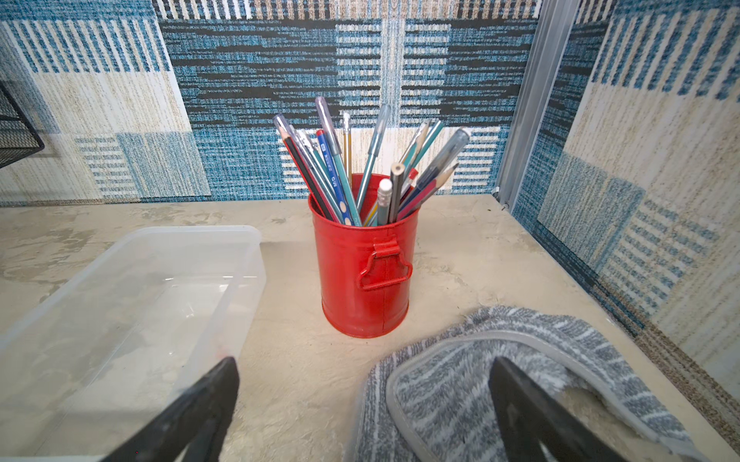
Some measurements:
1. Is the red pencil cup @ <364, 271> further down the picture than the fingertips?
no
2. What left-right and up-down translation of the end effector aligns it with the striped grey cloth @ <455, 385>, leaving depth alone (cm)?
right 6.1cm, down 8.3cm
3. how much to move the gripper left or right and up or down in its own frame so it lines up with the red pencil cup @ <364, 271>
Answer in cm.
left 0.3cm, down 2.7cm
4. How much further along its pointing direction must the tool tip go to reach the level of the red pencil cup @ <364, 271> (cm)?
9.9cm
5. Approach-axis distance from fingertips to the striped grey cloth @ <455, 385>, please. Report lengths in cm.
5.4cm
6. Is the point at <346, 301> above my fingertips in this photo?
yes
